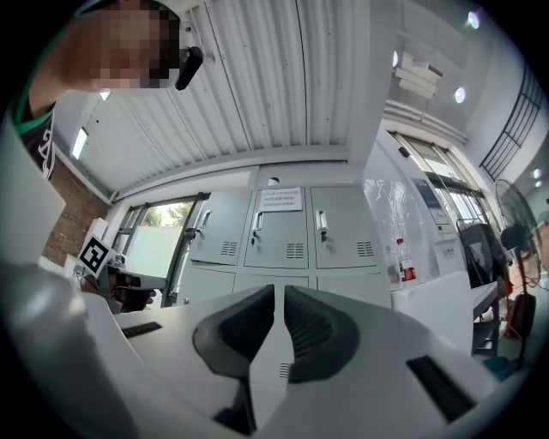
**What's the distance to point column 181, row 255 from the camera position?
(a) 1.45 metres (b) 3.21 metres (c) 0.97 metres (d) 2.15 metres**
a

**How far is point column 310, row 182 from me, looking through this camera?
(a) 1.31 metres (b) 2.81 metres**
a

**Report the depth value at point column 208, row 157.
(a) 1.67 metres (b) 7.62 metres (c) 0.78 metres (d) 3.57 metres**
a

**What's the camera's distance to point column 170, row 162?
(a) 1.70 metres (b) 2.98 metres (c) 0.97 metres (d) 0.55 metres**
a

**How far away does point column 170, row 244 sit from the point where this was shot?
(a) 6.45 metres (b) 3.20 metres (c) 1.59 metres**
c

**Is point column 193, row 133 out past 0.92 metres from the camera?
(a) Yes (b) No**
a

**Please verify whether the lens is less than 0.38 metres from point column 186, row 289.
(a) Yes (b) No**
b

